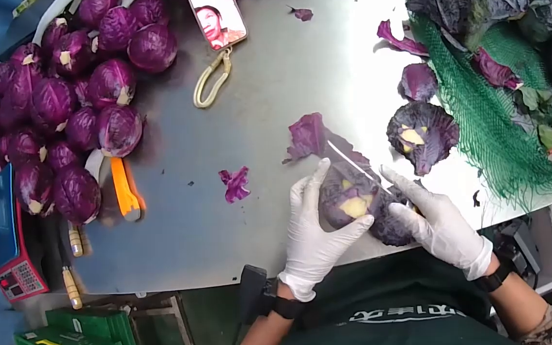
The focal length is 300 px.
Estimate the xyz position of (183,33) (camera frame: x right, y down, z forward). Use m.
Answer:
(-0.211, -0.295, 0.573)

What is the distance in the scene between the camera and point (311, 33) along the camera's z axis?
1.613 feet

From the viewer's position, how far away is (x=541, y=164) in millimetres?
329

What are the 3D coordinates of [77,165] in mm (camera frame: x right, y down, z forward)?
(-385, -15, 476)

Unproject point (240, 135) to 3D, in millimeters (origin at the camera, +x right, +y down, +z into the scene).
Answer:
(-60, -60, 485)

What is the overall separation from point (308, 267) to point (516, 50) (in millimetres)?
528

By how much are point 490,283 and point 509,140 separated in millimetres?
236

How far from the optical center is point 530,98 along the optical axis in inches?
14.04

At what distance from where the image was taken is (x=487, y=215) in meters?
0.374

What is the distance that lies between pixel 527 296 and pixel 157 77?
27.97 inches

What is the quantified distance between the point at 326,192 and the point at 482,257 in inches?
8.00

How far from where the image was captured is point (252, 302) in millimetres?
330

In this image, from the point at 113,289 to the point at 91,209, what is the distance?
162mm

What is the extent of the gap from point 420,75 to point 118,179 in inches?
22.16

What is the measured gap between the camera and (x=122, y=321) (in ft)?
2.521

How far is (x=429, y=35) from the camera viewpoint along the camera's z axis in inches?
16.03

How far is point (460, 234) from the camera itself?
277 mm

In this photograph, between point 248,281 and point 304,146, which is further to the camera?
point 304,146

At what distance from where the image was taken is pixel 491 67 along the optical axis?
0.394 m
